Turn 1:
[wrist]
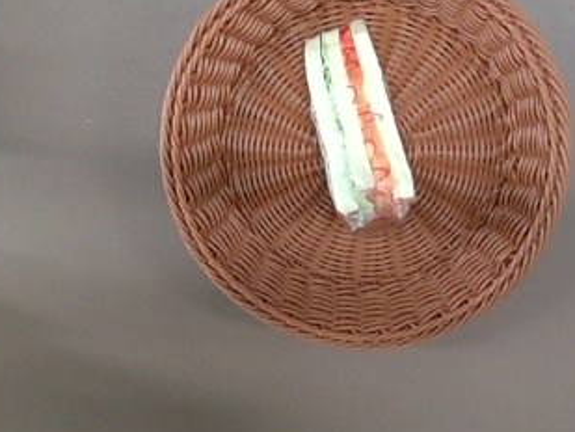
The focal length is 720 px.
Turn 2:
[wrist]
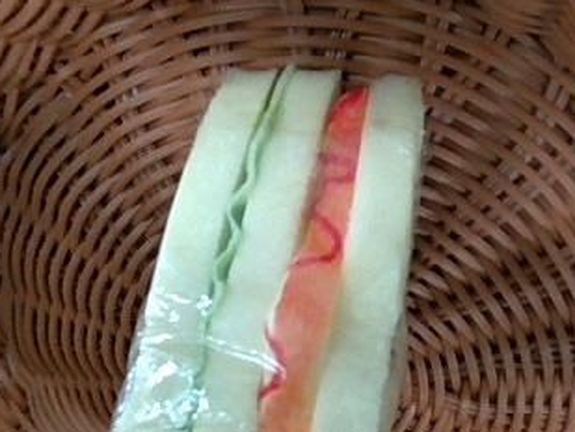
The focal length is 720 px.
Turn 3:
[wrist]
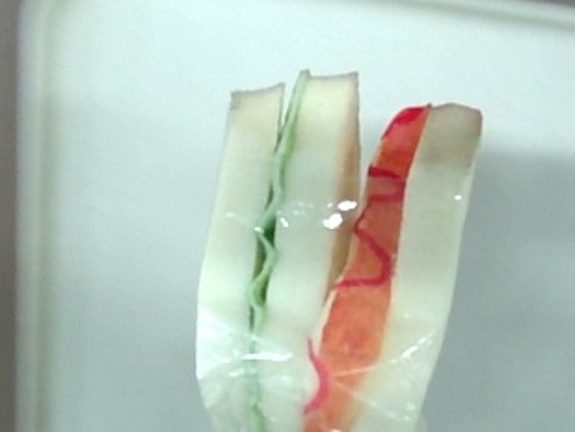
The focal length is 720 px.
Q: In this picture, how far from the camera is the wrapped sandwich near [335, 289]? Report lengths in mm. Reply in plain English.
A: About 137 millimetres.
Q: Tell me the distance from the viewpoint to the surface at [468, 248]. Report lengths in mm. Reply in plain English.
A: The depth is 271 millimetres.
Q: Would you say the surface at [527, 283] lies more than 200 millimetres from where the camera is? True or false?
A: True.
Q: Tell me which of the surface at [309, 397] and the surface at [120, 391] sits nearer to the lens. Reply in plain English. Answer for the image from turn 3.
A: The surface at [309, 397] sits closer.
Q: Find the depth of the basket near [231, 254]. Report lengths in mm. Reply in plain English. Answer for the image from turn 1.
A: 560 millimetres.
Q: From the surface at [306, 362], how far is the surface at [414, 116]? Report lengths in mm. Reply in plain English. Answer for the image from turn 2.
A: Roughly 57 millimetres.
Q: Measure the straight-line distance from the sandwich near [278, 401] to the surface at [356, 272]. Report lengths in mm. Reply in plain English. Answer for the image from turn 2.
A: My estimate is 28 millimetres.
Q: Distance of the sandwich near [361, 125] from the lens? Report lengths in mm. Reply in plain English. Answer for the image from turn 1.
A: It's roughly 468 millimetres from the lens.
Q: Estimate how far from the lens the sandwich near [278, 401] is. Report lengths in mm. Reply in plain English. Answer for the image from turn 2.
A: 131 millimetres.
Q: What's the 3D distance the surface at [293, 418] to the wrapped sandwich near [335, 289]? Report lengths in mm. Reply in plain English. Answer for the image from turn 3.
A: Roughly 25 millimetres in a straight line.
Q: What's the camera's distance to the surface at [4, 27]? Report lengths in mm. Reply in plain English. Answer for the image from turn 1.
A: It's about 580 millimetres away.
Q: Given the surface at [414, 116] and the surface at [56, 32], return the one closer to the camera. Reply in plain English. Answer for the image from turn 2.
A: The surface at [414, 116], by the look of it.
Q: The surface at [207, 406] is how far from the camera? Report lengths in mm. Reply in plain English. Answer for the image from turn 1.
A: Estimated at 636 millimetres.
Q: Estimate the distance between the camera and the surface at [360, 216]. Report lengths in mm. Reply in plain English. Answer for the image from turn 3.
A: Close to 144 millimetres.
